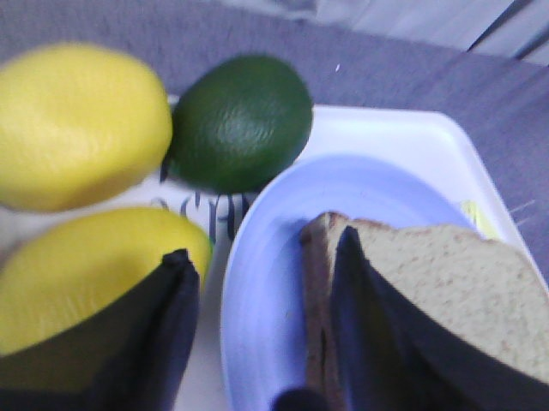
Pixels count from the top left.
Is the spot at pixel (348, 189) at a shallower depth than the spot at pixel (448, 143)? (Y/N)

Y

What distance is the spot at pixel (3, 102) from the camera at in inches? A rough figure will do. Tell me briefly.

Maybe 6 in.

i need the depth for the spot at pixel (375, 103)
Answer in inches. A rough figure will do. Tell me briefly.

Roughly 15 in.

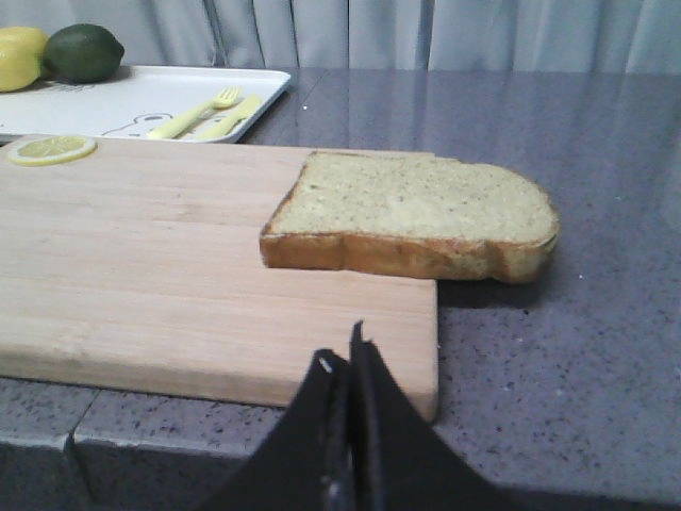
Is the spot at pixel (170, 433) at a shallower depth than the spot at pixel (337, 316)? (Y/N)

Y

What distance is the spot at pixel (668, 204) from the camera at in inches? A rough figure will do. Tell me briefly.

Maybe 14 in.

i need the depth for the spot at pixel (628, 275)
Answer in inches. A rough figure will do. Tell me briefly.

Roughly 11 in.

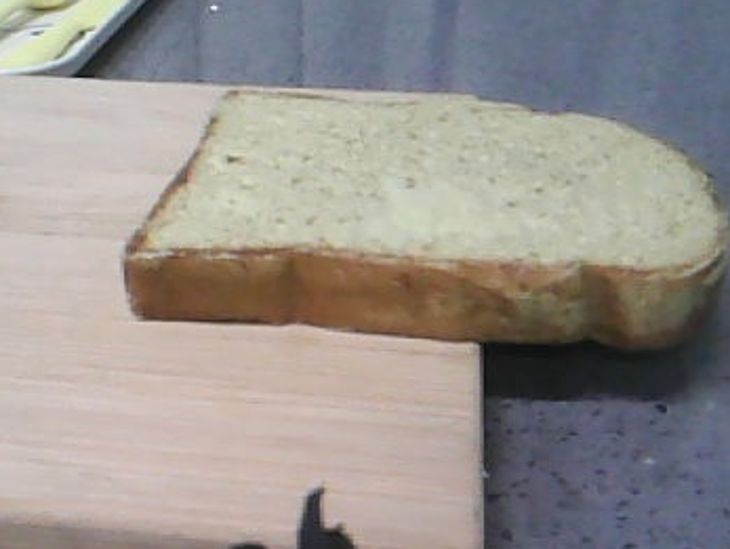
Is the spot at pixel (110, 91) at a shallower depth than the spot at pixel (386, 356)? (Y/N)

N

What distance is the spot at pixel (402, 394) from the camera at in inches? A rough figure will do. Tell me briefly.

Maybe 9 in.

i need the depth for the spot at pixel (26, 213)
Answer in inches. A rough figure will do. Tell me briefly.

Roughly 12 in.

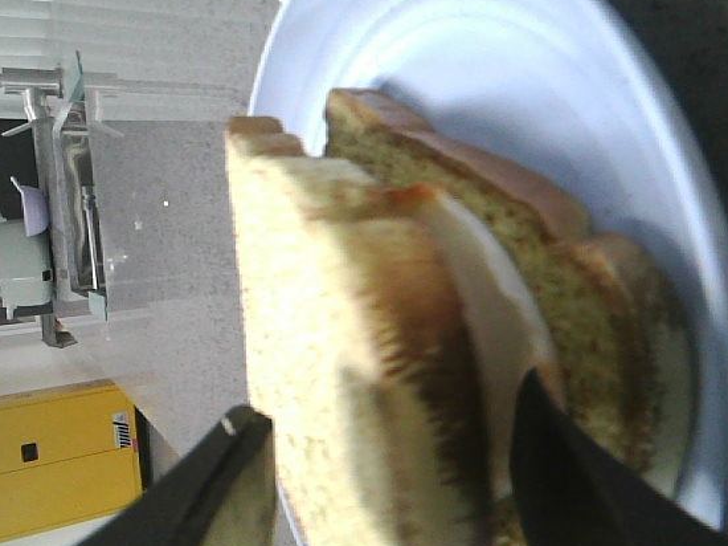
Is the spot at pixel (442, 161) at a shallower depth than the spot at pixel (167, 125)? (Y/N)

Y

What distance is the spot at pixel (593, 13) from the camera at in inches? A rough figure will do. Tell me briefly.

Maybe 4 in.

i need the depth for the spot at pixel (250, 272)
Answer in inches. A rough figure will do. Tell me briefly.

Roughly 7 in.

